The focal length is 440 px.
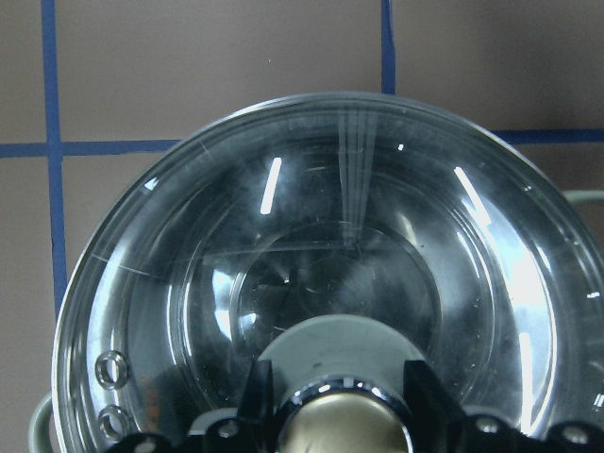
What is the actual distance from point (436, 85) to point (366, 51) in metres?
0.06

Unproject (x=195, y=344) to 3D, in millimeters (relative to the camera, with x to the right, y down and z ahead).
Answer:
(-59, 64, 234)

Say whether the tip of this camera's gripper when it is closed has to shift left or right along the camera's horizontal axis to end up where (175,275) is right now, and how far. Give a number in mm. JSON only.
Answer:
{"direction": "left", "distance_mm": 78}

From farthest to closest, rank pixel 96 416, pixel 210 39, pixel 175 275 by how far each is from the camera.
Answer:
pixel 210 39
pixel 175 275
pixel 96 416

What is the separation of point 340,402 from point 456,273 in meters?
0.12

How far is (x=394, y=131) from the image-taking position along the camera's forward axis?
0.654 feet

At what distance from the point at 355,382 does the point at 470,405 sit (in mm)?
124

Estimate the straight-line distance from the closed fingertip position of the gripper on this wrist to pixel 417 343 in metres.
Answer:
0.09

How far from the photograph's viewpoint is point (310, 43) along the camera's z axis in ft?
1.02

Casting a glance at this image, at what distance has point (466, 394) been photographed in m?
0.23

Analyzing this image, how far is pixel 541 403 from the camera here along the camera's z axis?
0.21 metres

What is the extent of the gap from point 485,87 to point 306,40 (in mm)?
132

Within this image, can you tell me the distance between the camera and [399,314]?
0.785 feet

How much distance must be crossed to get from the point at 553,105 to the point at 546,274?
0.17 metres

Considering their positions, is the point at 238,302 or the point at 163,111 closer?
the point at 238,302

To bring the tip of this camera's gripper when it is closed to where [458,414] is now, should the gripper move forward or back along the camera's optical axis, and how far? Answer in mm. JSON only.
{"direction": "back", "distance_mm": 45}

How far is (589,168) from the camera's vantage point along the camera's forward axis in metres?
0.31

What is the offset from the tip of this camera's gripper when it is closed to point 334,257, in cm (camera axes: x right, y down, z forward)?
(0.4, -4.1, 7.6)

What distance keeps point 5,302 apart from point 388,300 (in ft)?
0.93

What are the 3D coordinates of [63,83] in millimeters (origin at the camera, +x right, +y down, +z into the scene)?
(-175, -103, 315)

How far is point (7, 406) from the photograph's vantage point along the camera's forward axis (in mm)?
329

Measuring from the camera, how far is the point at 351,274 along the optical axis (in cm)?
23.7

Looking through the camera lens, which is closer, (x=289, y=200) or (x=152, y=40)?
(x=289, y=200)

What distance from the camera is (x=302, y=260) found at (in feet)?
0.78

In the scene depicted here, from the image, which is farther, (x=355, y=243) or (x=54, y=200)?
(x=54, y=200)

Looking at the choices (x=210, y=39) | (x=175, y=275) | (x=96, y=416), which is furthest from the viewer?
(x=210, y=39)

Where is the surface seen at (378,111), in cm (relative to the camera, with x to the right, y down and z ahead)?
(3.2, -5.1, 19.4)
